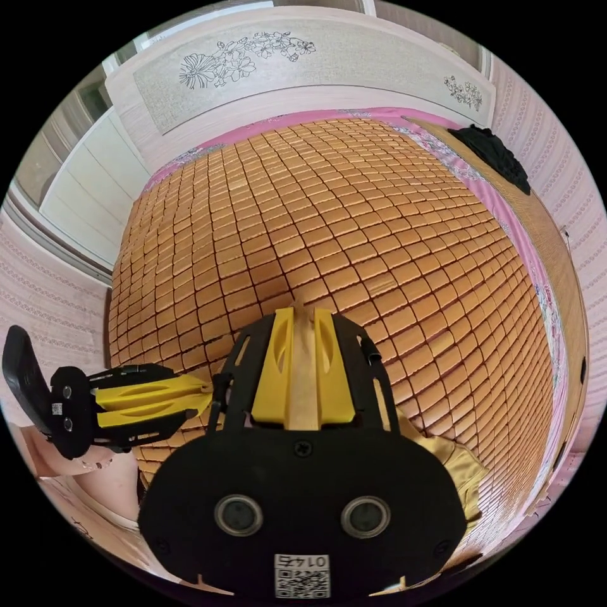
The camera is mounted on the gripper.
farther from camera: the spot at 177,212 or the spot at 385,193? spot at 177,212
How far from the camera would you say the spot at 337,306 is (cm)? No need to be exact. 20
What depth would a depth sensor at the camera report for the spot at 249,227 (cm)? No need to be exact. 24
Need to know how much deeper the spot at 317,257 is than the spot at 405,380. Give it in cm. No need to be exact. 5
